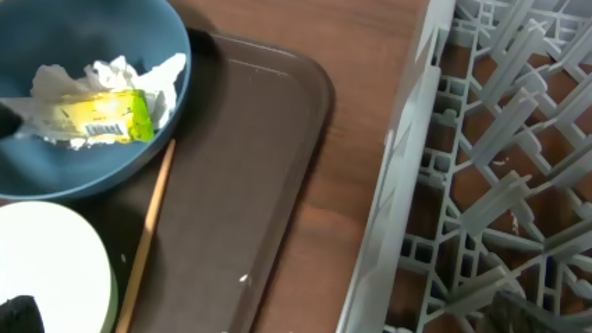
Operator: Between the point at [421, 119] and the point at [446, 135], which is further from where the shot was taken?
Robot: the point at [446, 135]
Operator: Roughly how much farther back than the point at [96, 328] is the point at [341, 187]?
Robot: around 3.5 inches
Operator: Which of these two is further from the camera: the point at [436, 38], the point at [460, 186]?
Robot: the point at [460, 186]
Operator: Report the depth value at the point at [517, 218].
Robot: around 12.4 inches
Operator: how far is the point at [421, 119] from the point at [96, 328] in real life
Robot: around 8.5 inches
Operator: What is the direct line distance between the point at [446, 135] and the point at [341, 187]?
Robot: around 3.4 inches
